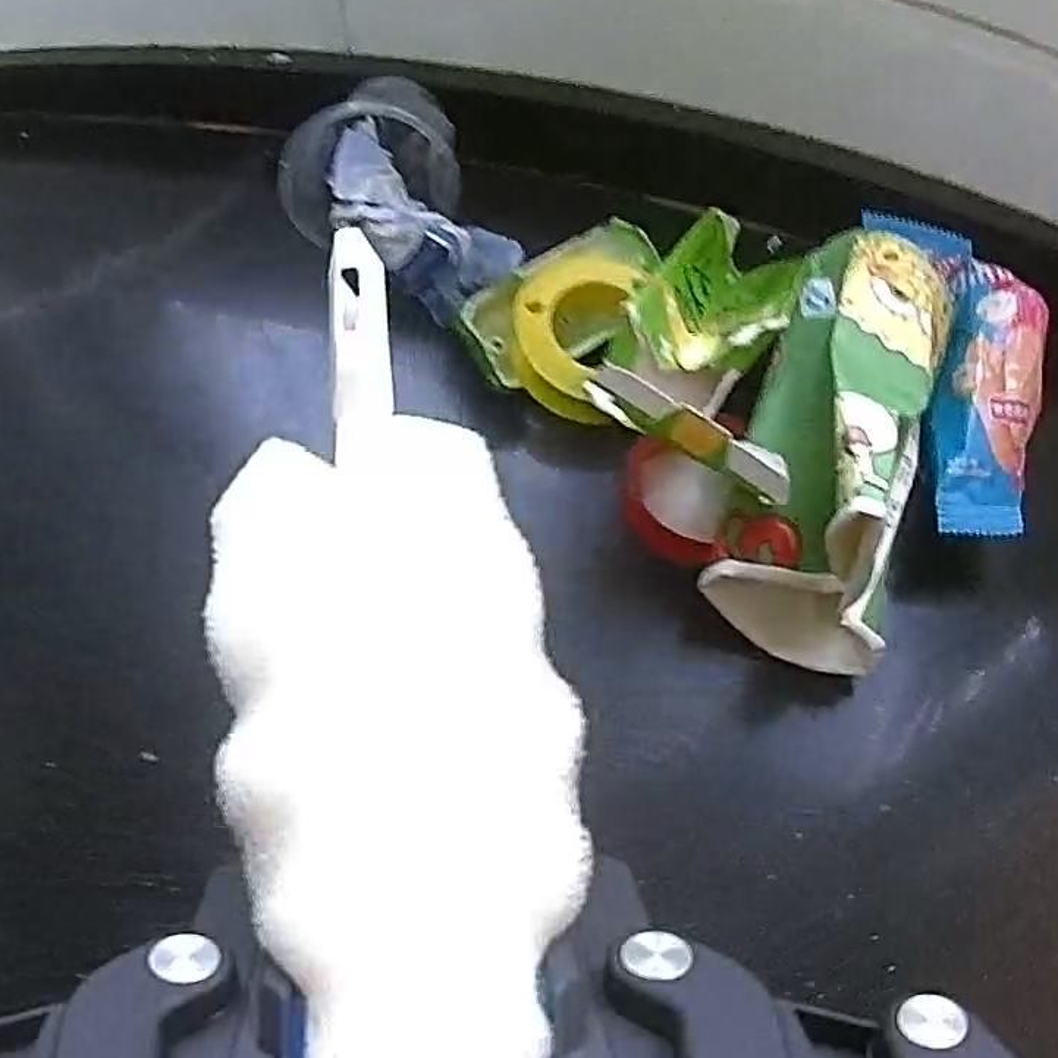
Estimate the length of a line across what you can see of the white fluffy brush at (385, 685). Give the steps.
Actual size ≈ 3.4 cm
Edge pixels: (228, 729), (546, 641)
Size in pixels = √((546 − 228)² + (729 − 641)²) = 330 px
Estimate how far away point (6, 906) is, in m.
0.233
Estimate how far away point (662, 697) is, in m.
0.246
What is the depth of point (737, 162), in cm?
32.1
